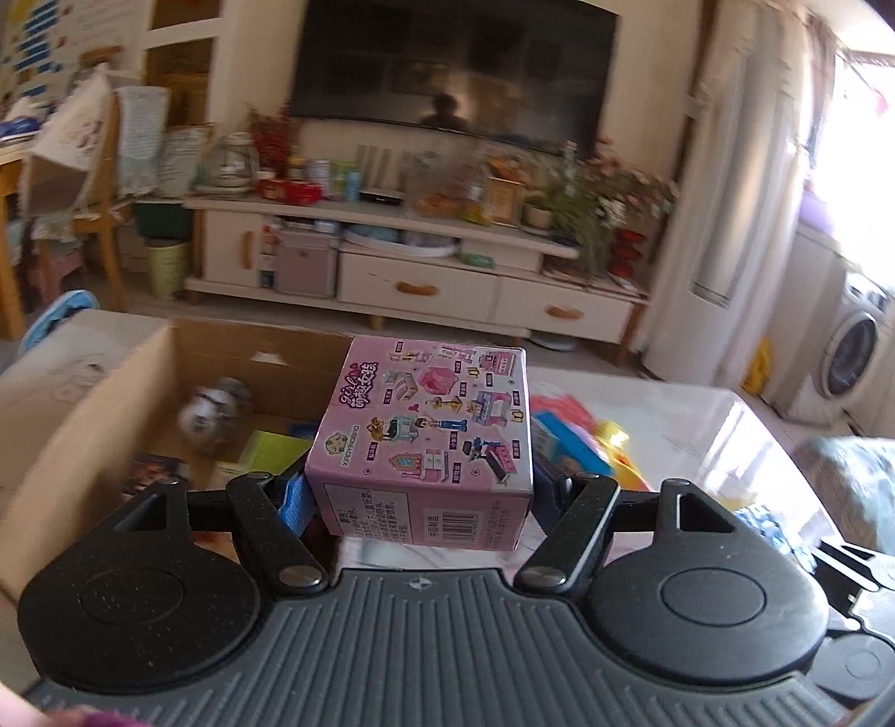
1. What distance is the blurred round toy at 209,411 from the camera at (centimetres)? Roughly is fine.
30 cm
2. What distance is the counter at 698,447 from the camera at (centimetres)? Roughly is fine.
44 cm
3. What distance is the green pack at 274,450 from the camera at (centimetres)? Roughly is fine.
24 cm
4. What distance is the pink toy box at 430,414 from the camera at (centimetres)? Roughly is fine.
12 cm
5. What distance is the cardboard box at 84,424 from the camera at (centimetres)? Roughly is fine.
21 cm
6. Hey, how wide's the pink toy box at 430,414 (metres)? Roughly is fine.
0.06 m
